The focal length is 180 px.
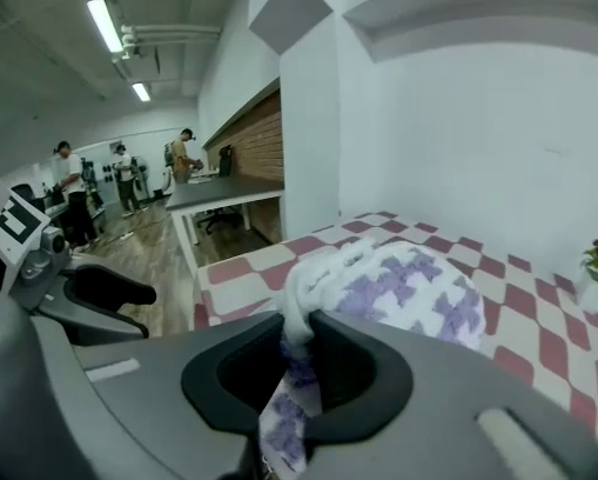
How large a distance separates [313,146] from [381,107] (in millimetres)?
300

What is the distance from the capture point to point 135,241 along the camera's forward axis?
223.4cm

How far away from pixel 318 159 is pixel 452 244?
52.8 cm

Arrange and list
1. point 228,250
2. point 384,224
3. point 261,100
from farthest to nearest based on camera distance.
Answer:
point 228,250 > point 261,100 > point 384,224

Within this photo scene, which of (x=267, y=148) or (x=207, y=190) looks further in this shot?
(x=267, y=148)

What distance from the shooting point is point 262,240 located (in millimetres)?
2201

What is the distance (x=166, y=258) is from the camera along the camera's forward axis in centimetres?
187.1

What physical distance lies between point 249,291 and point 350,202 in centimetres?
51.6

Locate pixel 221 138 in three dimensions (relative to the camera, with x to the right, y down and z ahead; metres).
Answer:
(-1.294, -1.673, 2.552)

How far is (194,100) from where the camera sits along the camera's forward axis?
3.712 meters

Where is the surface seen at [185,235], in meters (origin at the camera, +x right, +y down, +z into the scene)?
(-0.675, -0.016, 0.956)

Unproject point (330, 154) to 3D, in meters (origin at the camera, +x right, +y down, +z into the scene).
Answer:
(0.113, -0.301, 0.585)

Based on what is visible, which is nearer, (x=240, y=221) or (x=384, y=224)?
(x=384, y=224)

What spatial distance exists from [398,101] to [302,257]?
0.611 metres

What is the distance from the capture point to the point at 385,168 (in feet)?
1.961

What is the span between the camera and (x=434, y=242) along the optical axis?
1.278 ft

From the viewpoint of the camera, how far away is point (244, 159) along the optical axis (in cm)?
193.6

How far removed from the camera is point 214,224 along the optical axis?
2.760 metres

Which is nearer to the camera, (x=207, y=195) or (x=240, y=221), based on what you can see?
(x=207, y=195)

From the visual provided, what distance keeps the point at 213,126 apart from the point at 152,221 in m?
2.247

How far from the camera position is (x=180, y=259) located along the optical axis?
1861 millimetres

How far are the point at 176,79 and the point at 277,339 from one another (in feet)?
16.764

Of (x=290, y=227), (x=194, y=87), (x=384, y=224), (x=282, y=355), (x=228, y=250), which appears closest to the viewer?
(x=282, y=355)
